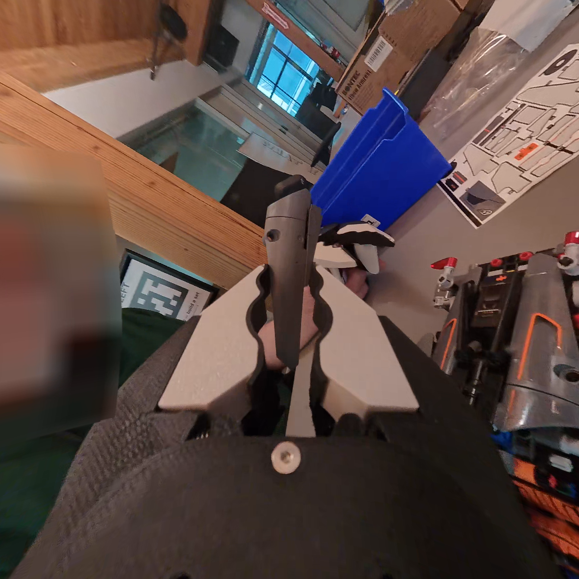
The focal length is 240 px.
Relative to the camera, is point (537, 47) nearer than point (298, 31)? Return a boolean.

True

Point (398, 461) and point (309, 24): distance? (Unit: centimetres)

The distance is about 664 cm.

At what distance from the camera does point (234, 44) appear? (Unit: centimetres)

Close to 465 cm.

Which is nearer in depth, point (309, 24) or point (104, 77)?

The nearer one is point (104, 77).

So how far away from us is point (398, 461) in this picture? (Unit: centimetres)

About 5 cm from the camera.

Is the gap between the camera and point (57, 445) smaller than 20 cm? Return a boolean.

False

